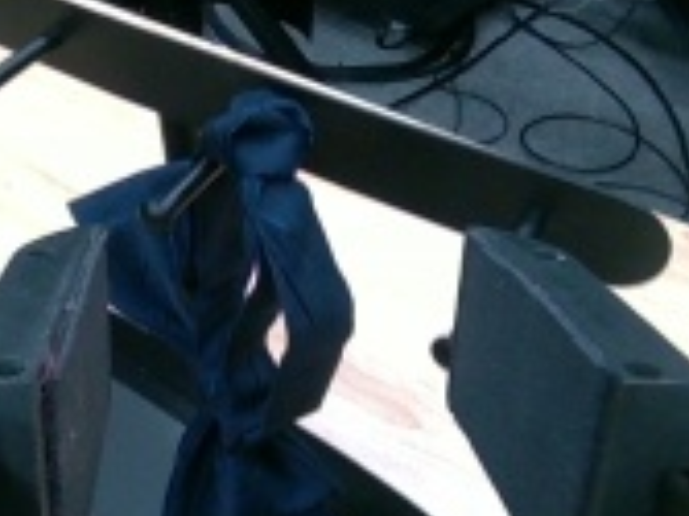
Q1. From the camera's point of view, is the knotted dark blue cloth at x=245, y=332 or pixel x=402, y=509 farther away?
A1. Pixel x=402, y=509, I'd say.

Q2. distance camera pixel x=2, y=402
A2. That's 6.9 cm.

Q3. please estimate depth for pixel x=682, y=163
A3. Around 150.8 cm.

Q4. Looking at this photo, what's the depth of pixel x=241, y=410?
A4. Looks like 22.9 cm.

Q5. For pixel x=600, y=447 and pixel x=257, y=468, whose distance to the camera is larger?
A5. Pixel x=257, y=468 is further.

